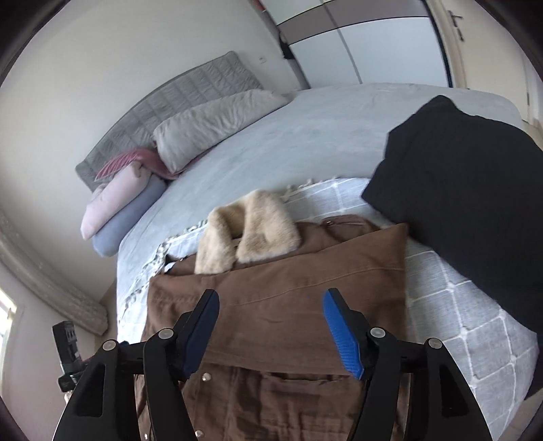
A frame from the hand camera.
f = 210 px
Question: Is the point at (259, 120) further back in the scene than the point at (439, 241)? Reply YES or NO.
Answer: YES

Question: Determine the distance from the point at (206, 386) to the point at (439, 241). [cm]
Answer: 38.9 centimetres

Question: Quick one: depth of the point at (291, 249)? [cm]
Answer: 33.6 centimetres

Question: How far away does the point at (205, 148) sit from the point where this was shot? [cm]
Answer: 113.1 centimetres

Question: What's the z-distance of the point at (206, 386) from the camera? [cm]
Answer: 22.9 centimetres

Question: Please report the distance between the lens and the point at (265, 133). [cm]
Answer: 90.5 centimetres

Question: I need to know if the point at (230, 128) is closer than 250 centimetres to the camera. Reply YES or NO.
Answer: YES

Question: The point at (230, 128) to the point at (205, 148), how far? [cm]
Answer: 19.2 centimetres

